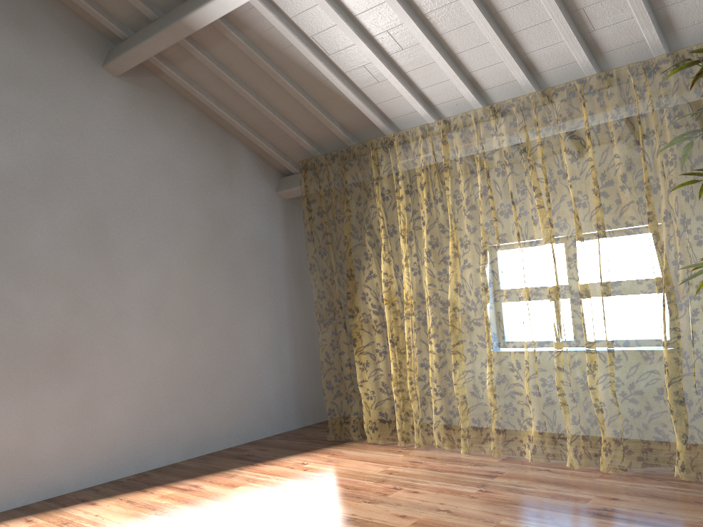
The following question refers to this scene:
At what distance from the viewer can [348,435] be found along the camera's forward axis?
15.2m

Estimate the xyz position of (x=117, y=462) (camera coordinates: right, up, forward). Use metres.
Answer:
(-1.80, -1.53, 4.84)

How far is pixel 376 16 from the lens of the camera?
430 cm

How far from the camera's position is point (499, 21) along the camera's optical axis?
162 inches

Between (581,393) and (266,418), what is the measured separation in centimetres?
773

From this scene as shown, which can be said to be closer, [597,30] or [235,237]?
[597,30]

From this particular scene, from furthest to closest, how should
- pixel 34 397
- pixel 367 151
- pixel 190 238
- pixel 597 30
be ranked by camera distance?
pixel 367 151
pixel 190 238
pixel 34 397
pixel 597 30

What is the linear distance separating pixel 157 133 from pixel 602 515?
437 centimetres

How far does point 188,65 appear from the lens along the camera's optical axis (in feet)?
17.2

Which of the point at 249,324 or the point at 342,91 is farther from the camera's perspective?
the point at 249,324

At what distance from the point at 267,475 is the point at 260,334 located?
1.70 meters

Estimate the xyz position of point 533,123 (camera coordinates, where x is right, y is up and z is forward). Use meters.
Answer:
(3.56, 2.73, 12.41)

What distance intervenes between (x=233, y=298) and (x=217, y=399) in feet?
3.03

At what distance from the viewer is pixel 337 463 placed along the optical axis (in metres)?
4.80

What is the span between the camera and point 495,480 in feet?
13.3

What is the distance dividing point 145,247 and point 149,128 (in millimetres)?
1017

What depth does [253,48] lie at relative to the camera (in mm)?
4801

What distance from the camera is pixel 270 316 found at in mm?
6170

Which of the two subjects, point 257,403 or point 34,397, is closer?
point 34,397

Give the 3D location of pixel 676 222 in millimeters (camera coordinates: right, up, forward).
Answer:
(5145, 642, 10054)

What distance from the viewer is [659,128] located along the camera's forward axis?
10615mm

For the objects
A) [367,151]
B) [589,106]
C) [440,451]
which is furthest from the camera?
[367,151]

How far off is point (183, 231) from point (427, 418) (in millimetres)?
10145
